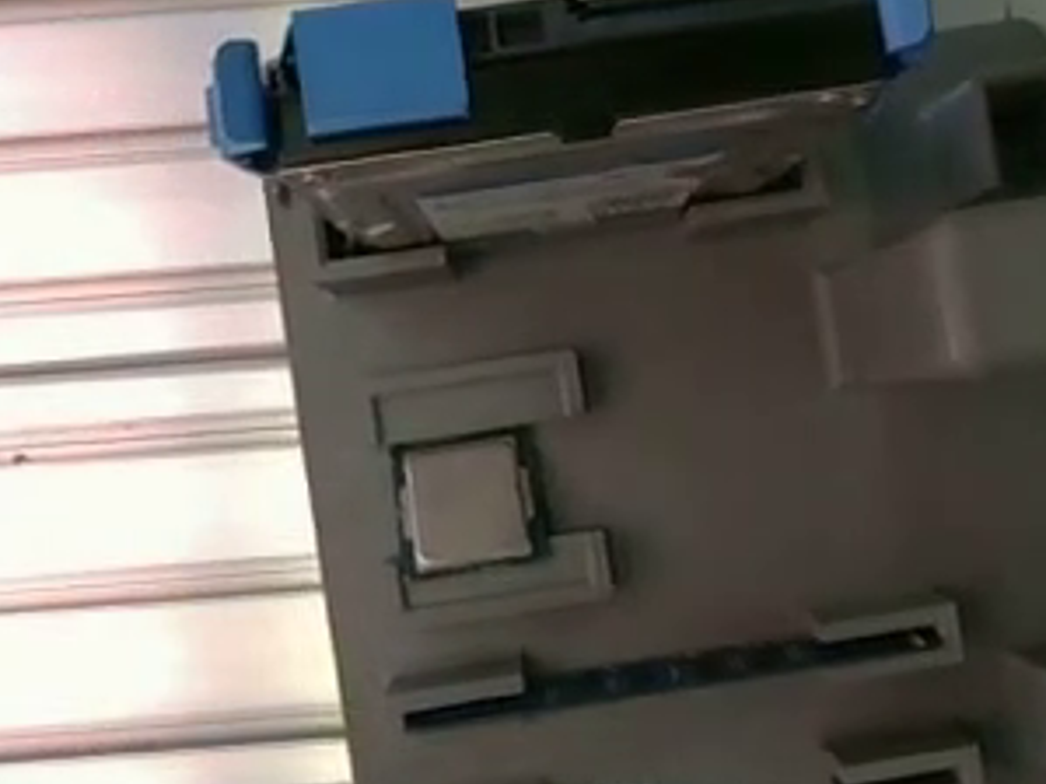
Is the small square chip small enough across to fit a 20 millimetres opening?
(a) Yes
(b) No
b
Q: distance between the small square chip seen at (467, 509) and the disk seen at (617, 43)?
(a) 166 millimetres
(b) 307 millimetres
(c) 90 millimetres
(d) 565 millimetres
a
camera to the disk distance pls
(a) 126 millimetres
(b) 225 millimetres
b
